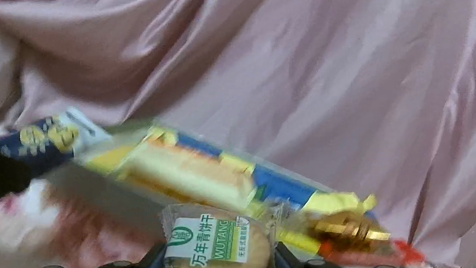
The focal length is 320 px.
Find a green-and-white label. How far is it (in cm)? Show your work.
Position in the image: (202, 240)
Edge pixels: (170, 237), (248, 244)
Span in the image = √((248 - 170)² + (244 - 237)²) = 78 px
Physical span ≈ 3.3 cm
Depth = focal length · physical span / span in the image = 320 · 3.3 / 78 = 13.5 cm
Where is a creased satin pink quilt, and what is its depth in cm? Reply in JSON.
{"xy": [351, 32], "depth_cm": 46.7}
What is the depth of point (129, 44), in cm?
41.6
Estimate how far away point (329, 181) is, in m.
0.564
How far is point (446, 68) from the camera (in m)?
0.495
